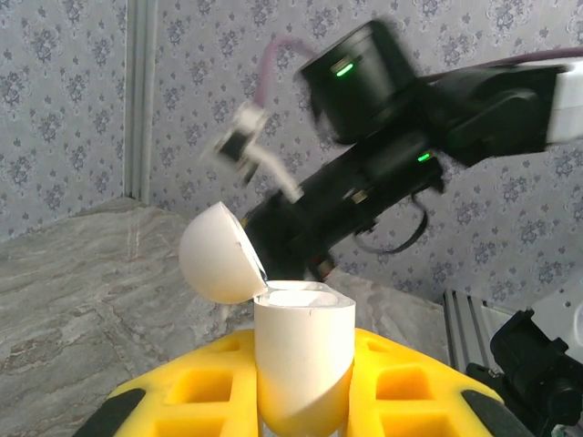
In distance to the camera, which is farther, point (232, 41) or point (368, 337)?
point (232, 41)

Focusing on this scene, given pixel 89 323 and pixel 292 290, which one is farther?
pixel 89 323

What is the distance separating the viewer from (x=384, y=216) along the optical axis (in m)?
0.710

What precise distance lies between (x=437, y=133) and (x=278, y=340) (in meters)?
0.220

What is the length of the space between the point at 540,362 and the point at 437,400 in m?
0.380

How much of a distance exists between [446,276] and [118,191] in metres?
0.741

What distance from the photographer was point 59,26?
577mm

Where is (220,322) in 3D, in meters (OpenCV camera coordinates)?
(-0.105, 0.145, 0.499)

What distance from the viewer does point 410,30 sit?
59.9 centimetres

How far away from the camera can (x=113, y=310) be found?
47.7cm

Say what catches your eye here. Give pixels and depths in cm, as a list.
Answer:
- smooth white rounded charging case (305, 338): 6.6 cm

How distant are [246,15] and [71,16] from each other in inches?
11.62

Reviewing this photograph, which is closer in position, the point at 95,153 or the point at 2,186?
the point at 2,186

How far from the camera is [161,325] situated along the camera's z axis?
0.470 m

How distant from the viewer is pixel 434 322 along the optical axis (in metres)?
0.604

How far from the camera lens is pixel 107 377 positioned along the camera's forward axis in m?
0.386

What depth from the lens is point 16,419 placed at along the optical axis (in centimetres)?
32.9

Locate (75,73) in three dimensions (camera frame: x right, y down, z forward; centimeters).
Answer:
(-39.1, -25.8, 62.6)
